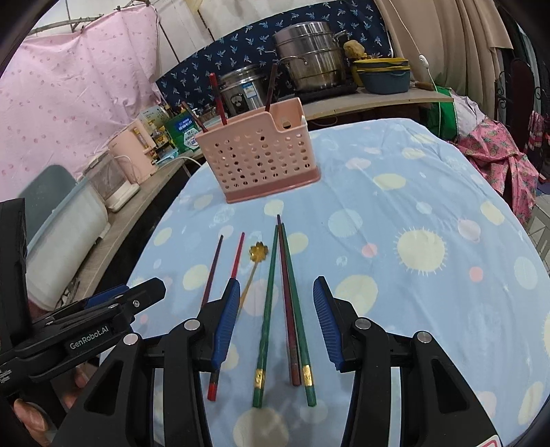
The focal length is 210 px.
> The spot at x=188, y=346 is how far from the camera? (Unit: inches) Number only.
2.5
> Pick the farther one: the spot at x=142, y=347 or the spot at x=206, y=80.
spot at x=206, y=80
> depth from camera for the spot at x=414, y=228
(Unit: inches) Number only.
8.8
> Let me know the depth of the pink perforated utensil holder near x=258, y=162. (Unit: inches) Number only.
13.5
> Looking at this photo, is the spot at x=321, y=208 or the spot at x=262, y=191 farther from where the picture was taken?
spot at x=262, y=191
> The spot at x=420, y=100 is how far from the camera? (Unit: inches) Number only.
20.2
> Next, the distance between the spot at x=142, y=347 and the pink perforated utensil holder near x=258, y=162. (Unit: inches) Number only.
12.8
